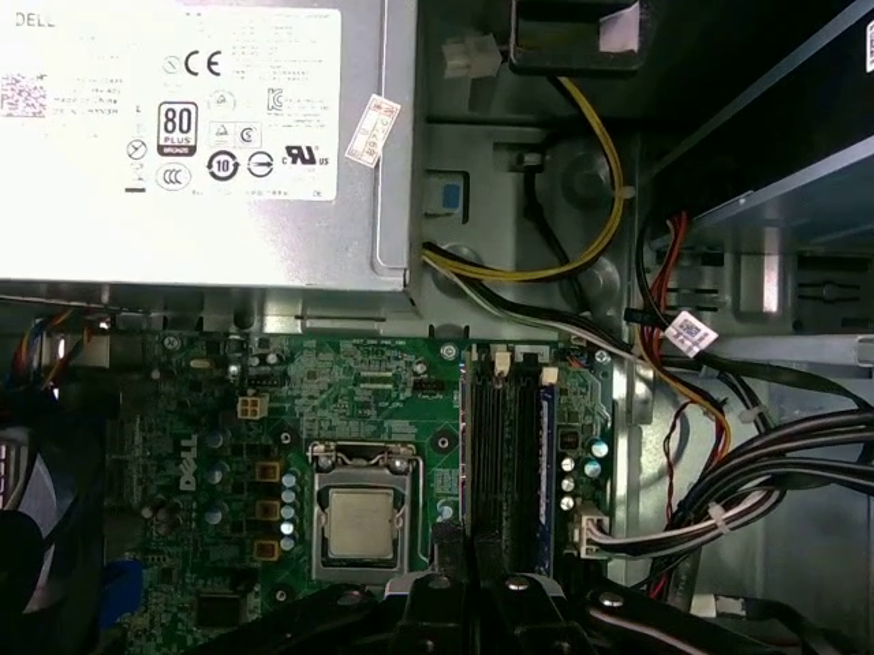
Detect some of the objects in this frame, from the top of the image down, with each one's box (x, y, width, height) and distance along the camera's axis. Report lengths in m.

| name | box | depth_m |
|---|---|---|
| white plastic connector | [442, 34, 61, 45] | 0.187 |
| green motherboard | [107, 333, 505, 322] | 0.250 |
| white plastic connector | [494, 351, 18, 26] | 0.240 |
| white plastic connector | [539, 367, 20, 19] | 0.240 |
| black cooling fan | [0, 390, 104, 265] | 0.185 |
| white plastic connector | [236, 394, 33, 26] | 0.252 |
| black cable bundle | [640, 409, 234, 176] | 0.193 |
| silver CPU processor | [309, 442, 116, 145] | 0.251 |
| white plastic connector | [569, 501, 40, 58] | 0.235 |
| white plastic connector | [691, 594, 26, 24] | 0.212 |

